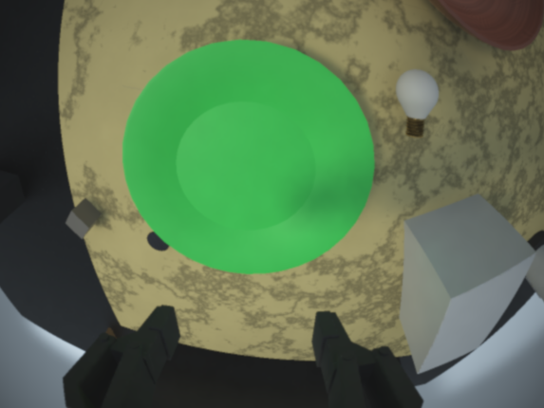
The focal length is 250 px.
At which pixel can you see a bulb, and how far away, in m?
(417, 99), 0.124 m

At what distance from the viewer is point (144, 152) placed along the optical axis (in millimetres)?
162

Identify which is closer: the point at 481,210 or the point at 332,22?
the point at 332,22

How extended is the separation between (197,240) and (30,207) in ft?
7.18

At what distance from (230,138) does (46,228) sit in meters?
2.23

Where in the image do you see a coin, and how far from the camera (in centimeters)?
[157,242], 22.3 centimeters

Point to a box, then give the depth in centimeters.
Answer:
(458, 278), 13.6 centimeters

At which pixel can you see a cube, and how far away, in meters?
[83, 217], 0.186 meters

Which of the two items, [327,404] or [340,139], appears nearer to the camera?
[340,139]

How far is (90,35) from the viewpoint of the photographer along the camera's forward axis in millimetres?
120

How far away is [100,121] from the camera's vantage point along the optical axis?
0.16m

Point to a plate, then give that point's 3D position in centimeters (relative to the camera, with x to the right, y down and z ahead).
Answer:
(248, 157), at (-1.7, -3.4, 17.4)

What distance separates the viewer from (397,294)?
0.27m

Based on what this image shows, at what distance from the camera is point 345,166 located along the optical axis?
0.17 m

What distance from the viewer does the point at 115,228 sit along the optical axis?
21.8 cm

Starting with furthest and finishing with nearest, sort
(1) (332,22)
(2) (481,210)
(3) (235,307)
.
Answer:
(3) (235,307) → (2) (481,210) → (1) (332,22)

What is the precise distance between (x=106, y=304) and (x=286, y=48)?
8.663 feet

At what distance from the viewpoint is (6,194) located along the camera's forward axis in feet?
3.40

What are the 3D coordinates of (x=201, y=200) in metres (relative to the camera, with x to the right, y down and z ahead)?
(-0.057, -0.003, 0.194)

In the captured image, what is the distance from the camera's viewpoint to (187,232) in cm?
20.2

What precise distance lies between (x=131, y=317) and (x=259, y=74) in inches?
15.03

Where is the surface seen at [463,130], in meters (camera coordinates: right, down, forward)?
(0.164, -0.062, 0.158)
